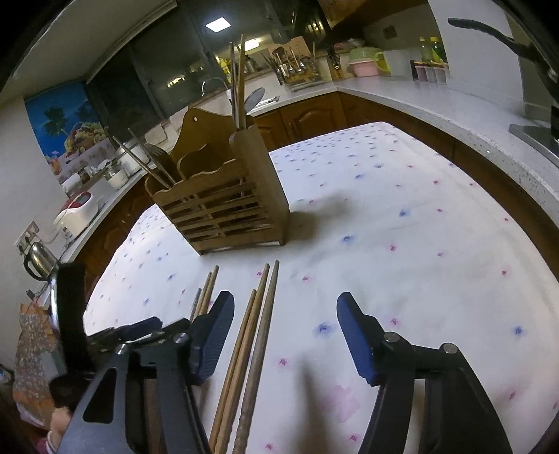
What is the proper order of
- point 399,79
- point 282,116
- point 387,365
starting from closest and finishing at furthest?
point 387,365
point 399,79
point 282,116

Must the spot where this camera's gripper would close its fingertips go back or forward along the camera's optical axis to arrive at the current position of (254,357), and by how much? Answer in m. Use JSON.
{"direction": "forward", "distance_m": 0.035}

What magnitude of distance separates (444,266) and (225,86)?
178.8cm

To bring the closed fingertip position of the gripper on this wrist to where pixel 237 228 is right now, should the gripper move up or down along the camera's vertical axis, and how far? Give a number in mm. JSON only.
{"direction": "up", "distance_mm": 49}

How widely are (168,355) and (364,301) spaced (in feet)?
0.50

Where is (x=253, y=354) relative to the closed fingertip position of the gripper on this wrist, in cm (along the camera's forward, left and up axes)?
(3.7, 2.8, -6.3)

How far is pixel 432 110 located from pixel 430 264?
14.08 inches

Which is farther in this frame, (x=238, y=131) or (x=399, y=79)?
(x=399, y=79)

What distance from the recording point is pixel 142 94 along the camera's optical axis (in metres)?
1.39

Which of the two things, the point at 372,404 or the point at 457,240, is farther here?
the point at 457,240

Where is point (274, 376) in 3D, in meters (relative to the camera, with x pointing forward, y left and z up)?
(0.147, 0.008, -0.109)

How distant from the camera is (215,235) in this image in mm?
269

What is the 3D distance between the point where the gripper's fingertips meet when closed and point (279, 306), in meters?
0.07

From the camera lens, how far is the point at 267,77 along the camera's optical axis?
1278 mm

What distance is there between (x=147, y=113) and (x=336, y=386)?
239.1 centimetres

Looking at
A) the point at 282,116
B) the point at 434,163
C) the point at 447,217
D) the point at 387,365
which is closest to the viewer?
the point at 387,365

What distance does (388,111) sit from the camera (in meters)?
0.50

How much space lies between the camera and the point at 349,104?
0.86 metres

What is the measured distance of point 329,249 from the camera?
0.730 ft

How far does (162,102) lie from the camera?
4.891 ft

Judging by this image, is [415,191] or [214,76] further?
[214,76]

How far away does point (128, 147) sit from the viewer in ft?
4.31

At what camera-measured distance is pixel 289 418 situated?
0.384 ft

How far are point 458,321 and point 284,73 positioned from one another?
1564 mm

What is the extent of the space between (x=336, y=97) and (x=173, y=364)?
4.184 feet

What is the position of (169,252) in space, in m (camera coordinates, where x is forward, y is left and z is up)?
(0.345, 0.204, -0.023)

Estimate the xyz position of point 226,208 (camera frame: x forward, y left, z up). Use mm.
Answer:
(230, 63, 34)
